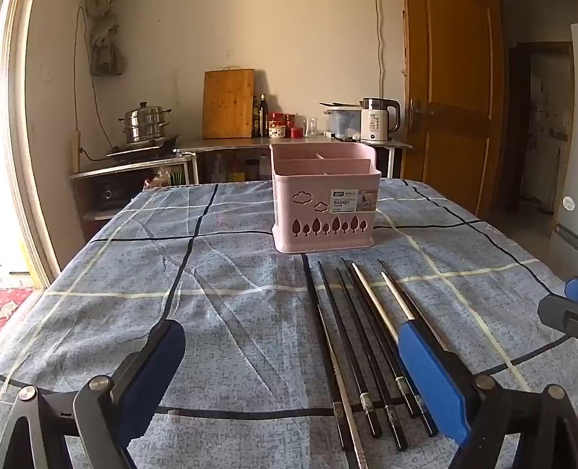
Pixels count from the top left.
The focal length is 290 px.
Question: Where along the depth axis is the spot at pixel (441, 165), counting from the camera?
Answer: Approximately 154.2 cm.

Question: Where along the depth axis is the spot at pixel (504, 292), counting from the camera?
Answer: Approximately 29.1 cm.

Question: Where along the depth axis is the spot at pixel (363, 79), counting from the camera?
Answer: Approximately 162.6 cm.

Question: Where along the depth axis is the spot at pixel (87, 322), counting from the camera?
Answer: Approximately 25.3 cm.

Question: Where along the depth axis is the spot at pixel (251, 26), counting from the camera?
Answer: Approximately 143.9 cm.

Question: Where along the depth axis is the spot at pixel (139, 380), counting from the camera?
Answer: Approximately 6.8 cm.

